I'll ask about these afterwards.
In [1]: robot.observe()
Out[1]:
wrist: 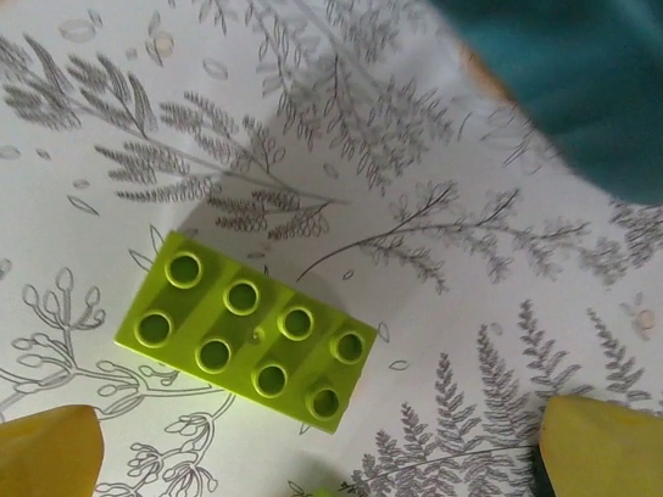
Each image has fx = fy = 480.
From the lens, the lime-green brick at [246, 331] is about 12.3 cm away.
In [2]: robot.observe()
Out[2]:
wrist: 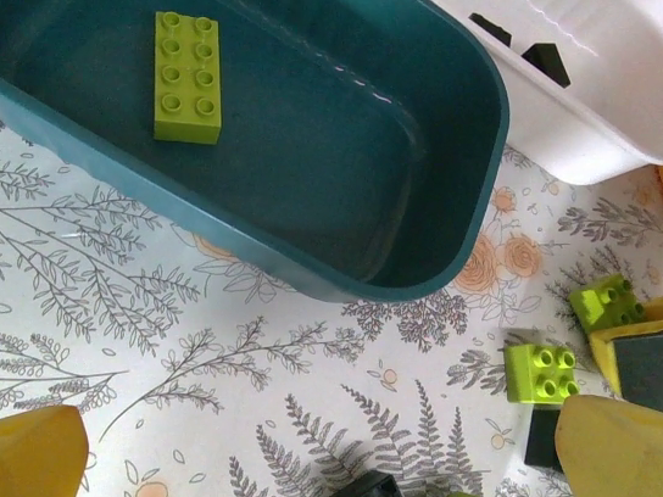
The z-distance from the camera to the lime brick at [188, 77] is 23.3 cm.
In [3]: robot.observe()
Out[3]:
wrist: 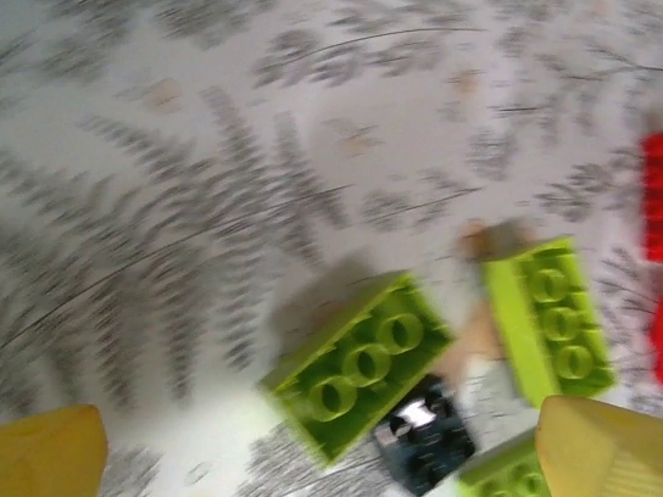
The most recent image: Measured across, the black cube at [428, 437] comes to 3.2 cm.
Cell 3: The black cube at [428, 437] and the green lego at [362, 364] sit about 3.5 cm from each other.
